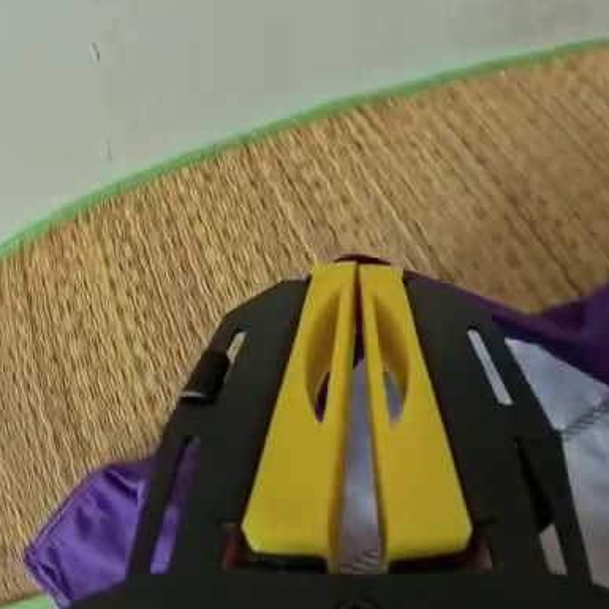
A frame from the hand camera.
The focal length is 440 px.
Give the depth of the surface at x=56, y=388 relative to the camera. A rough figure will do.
roughly 31 cm
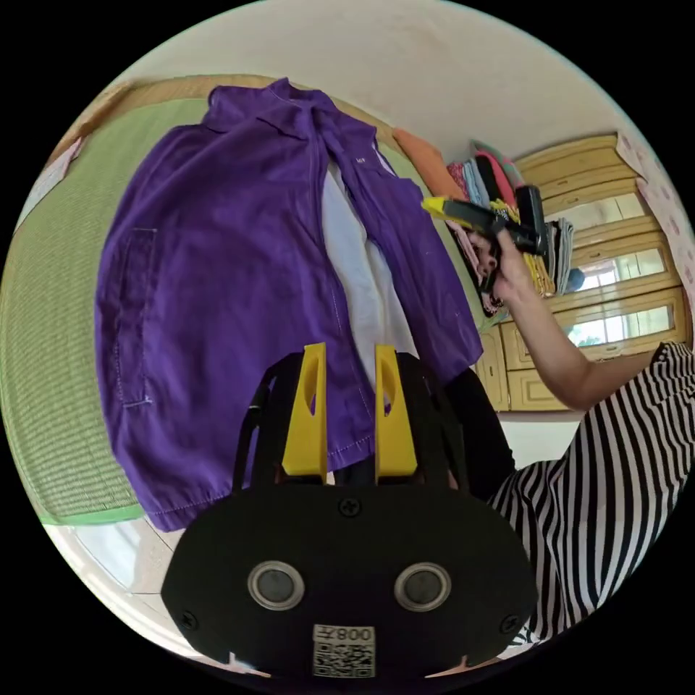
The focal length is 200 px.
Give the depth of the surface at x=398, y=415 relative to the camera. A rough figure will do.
roughly 8 cm
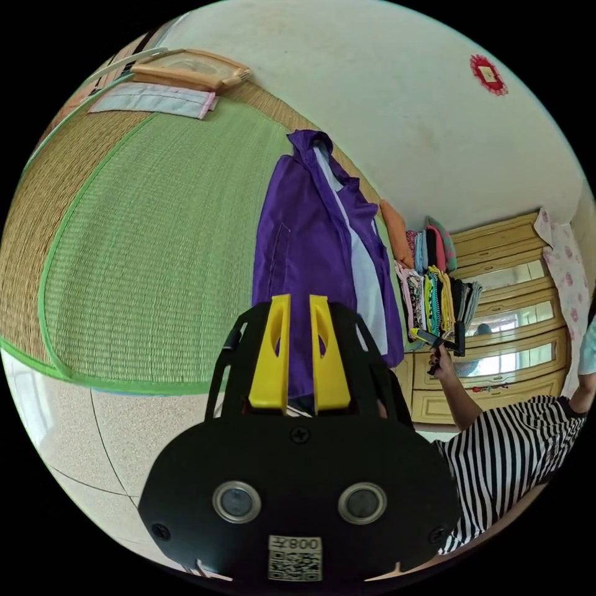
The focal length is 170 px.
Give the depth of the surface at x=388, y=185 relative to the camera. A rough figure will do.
roughly 96 cm
